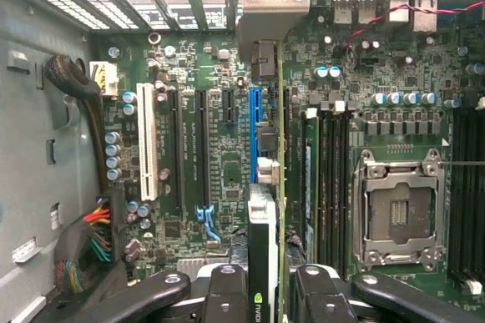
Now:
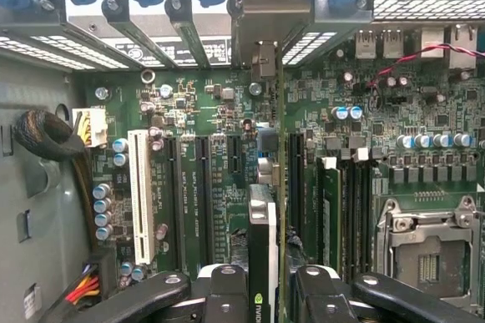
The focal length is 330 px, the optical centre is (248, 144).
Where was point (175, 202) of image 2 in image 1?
[177, 148]
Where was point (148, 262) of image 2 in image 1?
[152, 199]
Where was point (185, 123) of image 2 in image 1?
[186, 80]
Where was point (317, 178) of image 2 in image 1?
[301, 130]
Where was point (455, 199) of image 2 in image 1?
[422, 151]
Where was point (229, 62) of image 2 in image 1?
[225, 26]
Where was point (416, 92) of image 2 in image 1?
[389, 56]
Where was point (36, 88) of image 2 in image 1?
[61, 39]
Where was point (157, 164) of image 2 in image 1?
[161, 116]
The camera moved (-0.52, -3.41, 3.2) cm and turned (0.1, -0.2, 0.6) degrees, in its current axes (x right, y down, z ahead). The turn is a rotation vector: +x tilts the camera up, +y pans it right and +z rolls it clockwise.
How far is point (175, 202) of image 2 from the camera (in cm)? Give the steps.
In image 1: (177, 148)
Lens distortion: small
Corrected for the turn = (177, 148) rotated by (-0.1, 0.2, -0.6) degrees = (178, 149)
Disparity in y = 149 − 202 = -53 px
Pixels from centre = 149 − 144 = 5 px
Depth = (focal length × move down − pixels from centre × move ahead) / disparity = (330 × (-3.41) − 5 × 3.2) / (-53) = (-1125.3 − 16) / (-53) = -1141.3 / (-53) = 21.5 cm
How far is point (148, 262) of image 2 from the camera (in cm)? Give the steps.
In image 1: (152, 199)
Lens distortion: small
Corrected for the turn = (152, 199) rotated by (-0.1, 0.2, -0.6) degrees = (154, 201)
Disparity in y = 201 − 262 = -61 px
Pixels from centre = 201 − 144 = 57 px
Depth = (focal length × move down − pixels from centre × move ahead) / disparity = (330 × (-3.41) − 57 × 3.2) / (-61) = (-1125.3 − 182.4) / (-61) = -1307.7 / (-61) = 21.4 cm
